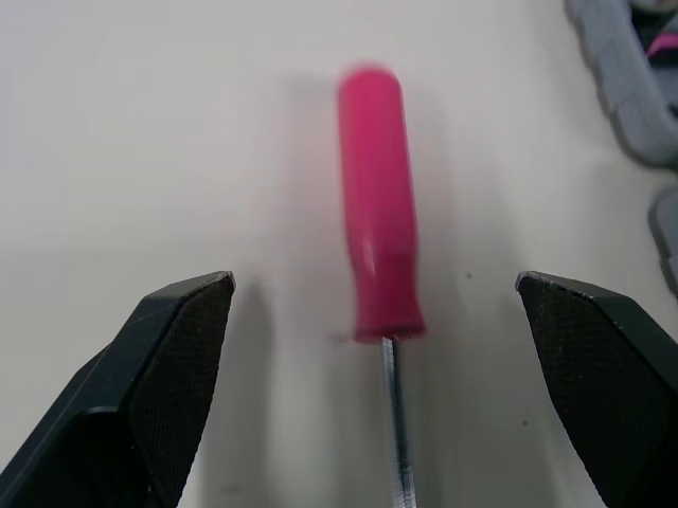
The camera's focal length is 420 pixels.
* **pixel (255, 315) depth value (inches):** 4.3
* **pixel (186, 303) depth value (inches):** 2.9
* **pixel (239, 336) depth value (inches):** 4.2
